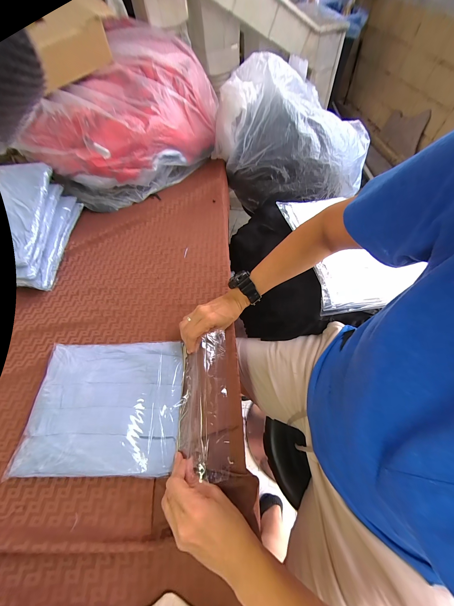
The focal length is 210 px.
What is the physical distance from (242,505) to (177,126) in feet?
2.66

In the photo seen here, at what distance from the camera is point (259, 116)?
576 millimetres

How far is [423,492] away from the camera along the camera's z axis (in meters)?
0.20

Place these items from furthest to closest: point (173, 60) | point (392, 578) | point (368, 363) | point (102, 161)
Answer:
point (173, 60)
point (102, 161)
point (392, 578)
point (368, 363)

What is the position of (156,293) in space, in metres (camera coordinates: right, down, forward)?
(-0.168, -0.023, 0.505)

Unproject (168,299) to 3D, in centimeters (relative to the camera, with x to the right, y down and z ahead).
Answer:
(-13.4, -0.8, 49.4)

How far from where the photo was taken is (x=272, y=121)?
590mm

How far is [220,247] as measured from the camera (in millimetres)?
561

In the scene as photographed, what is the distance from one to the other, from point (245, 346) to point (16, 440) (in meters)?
0.46

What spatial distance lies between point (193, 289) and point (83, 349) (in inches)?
9.92

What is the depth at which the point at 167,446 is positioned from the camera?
0.34 metres

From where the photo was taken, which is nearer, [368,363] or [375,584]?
[368,363]

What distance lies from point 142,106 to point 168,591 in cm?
88.0

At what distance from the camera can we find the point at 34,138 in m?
0.49

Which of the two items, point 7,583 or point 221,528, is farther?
point 7,583

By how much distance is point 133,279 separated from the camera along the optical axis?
0.53 metres

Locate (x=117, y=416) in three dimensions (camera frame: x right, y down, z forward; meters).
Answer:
(-0.181, 0.186, 0.350)

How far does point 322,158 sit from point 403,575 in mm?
852

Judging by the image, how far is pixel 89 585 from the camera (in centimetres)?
27.9

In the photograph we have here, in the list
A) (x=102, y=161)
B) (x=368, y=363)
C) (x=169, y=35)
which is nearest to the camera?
(x=368, y=363)

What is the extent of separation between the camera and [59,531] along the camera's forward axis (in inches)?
11.97

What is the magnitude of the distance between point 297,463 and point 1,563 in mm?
493

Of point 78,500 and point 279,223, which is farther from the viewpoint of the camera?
point 279,223
